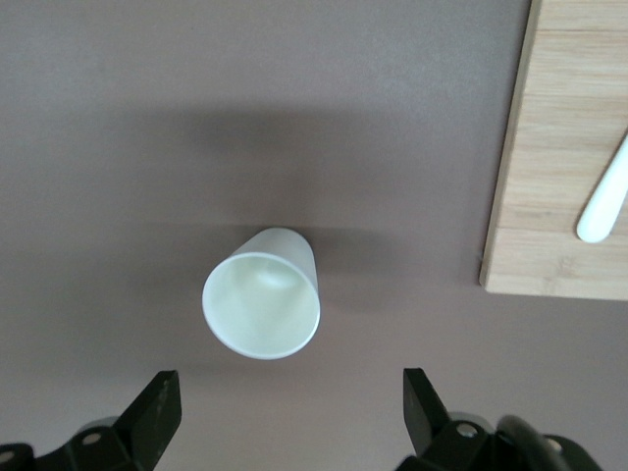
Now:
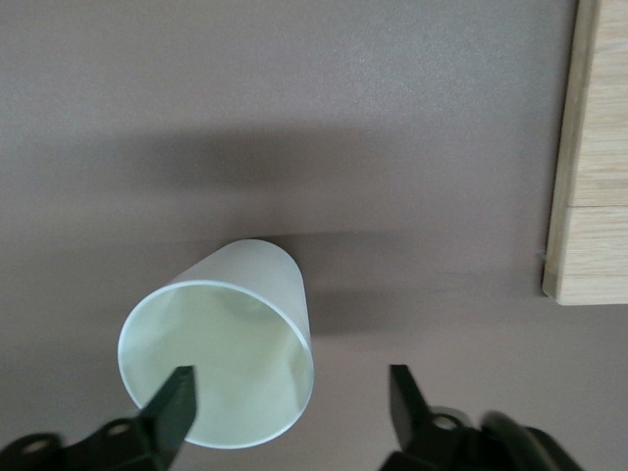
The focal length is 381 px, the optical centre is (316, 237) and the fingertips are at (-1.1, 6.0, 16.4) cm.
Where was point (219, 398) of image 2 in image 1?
[259, 332]
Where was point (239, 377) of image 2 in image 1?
[271, 320]
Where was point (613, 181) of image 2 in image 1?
[526, 212]
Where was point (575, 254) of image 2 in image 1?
[499, 258]
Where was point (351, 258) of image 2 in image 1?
[349, 247]
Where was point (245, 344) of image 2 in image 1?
[274, 301]
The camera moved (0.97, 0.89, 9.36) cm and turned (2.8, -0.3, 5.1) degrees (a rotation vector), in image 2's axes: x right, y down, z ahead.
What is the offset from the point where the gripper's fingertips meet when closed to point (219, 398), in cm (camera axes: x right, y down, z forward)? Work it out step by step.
Match in image 1: (259, 332)
Lens distortion: small
With the camera's turn undone = (259, 332) rotated by (-2.8, 0.3, -5.1) degrees = (270, 357)
Disparity in x = 270 − 219 = 51 px
Pixels from centre = 270 − 316 = -46 px
Depth = (focal length × move right − pixels from centre × move ahead) ÷ disparity = (381 × 0.97 − (-46) × 9.36) ÷ 51 = (369.57 − (-430.56)) ÷ 51 = 800.13 ÷ 51 = 15.7 cm
Right of the camera = (x − centre x) × depth ÷ focal length = (219 − 316) × 15.7 ÷ 381 = -4.0 cm
Down from the camera = (y − centre y) × depth ÷ focal length = (398 − 237) × 15.7 ÷ 381 = 6.6 cm
From the fingertips = (right, down, depth) − fingertips = (-4.0, 6.6, 15.7) − (-1.1, 6.0, 16.4) = (-2.9, 0.6, -0.7) cm
Is that point where the fingertips would close? maybe
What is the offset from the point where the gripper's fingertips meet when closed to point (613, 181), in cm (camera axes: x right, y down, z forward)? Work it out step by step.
Match in image 1: (526, 212)
Lens distortion: small
With the camera's turn undone = (526, 212) rotated by (-2.8, 0.3, -5.1) degrees = (526, 212)
Disparity in x = 526 − 613 = -87 px
Pixels from centre = 526 − 316 = 210 px
Depth = (focal length × move right − pixels from centre × move ahead) ÷ disparity = (381 × 0.97 − 210 × 9.36) ÷ (-87) = (369.57 − 1965.6) ÷ (-87) = -1596.03 ÷ (-87) = 18.3 cm
Right of the camera ≈ 14.5 cm
Down from the camera ≈ -2.7 cm
From the fingertips = (right, down, depth) − fingertips = (14.5, -2.7, 18.3) − (-1.1, 6.0, 16.4) = (15.6, -8.7, 1.9) cm
Is that point where the fingertips would close? no
